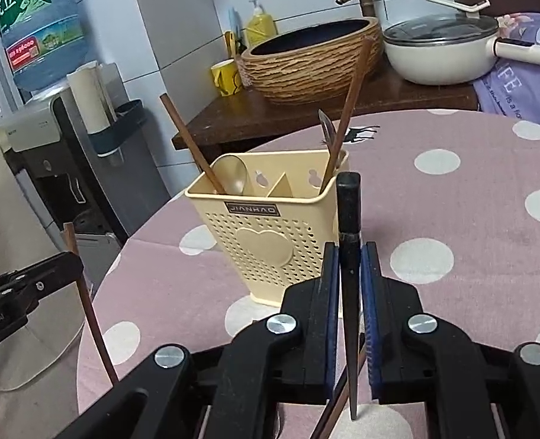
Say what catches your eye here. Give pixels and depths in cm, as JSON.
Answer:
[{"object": "black chopstick", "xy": [349, 227], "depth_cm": 11.1}]

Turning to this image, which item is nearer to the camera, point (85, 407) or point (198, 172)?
point (85, 407)

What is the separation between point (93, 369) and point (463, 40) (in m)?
0.851

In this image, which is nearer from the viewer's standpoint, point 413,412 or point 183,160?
point 413,412

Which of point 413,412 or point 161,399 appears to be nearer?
point 161,399

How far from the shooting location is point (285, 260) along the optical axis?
0.330 metres

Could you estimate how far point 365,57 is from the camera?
0.210 metres

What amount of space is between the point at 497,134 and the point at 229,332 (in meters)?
0.500

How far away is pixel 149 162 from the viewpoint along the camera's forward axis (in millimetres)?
1146

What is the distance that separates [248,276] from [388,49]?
0.630 metres

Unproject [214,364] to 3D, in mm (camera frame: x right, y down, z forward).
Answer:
(-14, 33, 78)

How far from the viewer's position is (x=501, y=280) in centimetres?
30.9

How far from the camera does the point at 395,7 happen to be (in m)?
0.964

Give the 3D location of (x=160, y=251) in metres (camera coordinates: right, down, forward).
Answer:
(-0.174, 0.054, 0.561)

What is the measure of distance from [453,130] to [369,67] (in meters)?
0.350

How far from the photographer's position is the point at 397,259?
388mm

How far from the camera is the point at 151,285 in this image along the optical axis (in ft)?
1.638

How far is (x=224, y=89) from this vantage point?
1145mm
